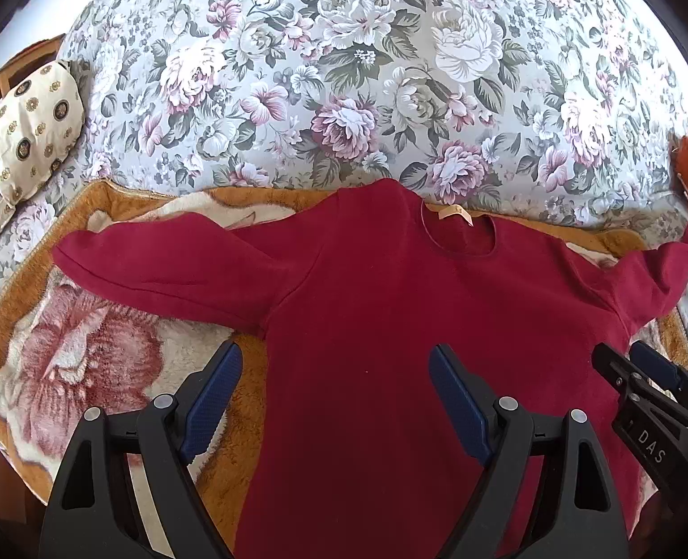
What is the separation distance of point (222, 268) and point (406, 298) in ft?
0.52

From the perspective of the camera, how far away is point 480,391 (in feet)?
0.26

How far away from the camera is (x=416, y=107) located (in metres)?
0.28

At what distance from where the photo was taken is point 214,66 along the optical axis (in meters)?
0.27

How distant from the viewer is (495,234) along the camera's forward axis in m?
0.29

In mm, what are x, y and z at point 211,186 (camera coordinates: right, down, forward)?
(-198, -140, 362)

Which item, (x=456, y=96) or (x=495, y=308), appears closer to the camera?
(x=495, y=308)

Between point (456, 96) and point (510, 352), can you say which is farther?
point (456, 96)

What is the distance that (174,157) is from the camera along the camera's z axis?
0.33m

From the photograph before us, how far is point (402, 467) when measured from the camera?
0.13 meters

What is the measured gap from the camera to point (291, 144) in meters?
0.32

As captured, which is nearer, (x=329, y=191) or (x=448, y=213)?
(x=448, y=213)

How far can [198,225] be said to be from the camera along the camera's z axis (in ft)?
0.81

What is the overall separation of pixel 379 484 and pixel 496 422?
9.8 centimetres

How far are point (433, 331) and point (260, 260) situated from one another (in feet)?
0.50

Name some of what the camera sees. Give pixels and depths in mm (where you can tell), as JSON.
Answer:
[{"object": "flowered bedspread", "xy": [361, 97], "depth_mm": 280}, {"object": "fleecy orange blanket", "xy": [93, 352]}, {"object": "cream patterned cushion", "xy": [30, 128]}]

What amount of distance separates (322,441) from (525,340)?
0.17 meters

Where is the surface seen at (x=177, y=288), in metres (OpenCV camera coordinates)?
(-0.146, 0.008, 0.210)
